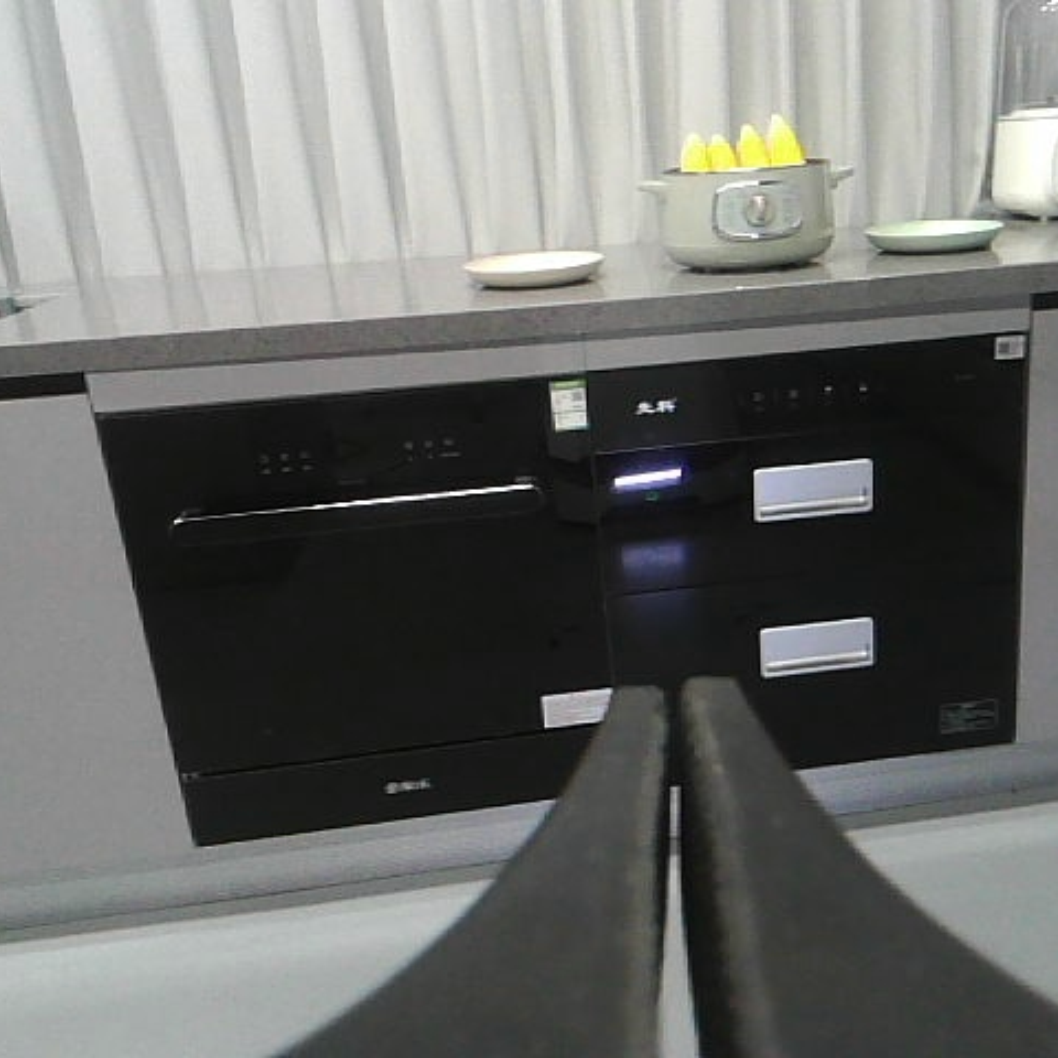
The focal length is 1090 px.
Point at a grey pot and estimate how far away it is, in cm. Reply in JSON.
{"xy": [743, 217], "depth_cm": 143.5}
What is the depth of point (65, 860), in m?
1.474
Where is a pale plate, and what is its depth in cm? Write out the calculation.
Location: (534, 265)
Opposite edges: (468, 274), (600, 266)
Size in pixels = sqrt((600 - 468)^2 + (274 - 266)^2) = 132 px
True size ≈ 17.8 cm
Distance = focal length * true size / size in pixels = 1090 * 17.8 / 132 = 147.0 cm
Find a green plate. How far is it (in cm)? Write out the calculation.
Location: (935, 234)
Opposite edges: (869, 241), (997, 234)
Size in pixels = sqrt((997 - 869)^2 + (241 - 234)^2) = 128 px
True size ≈ 17.7 cm
Distance = focal length * true size / size in pixels = 1090 * 17.7 / 128 = 150.7 cm
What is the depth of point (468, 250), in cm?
193.7
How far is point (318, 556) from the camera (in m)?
1.392
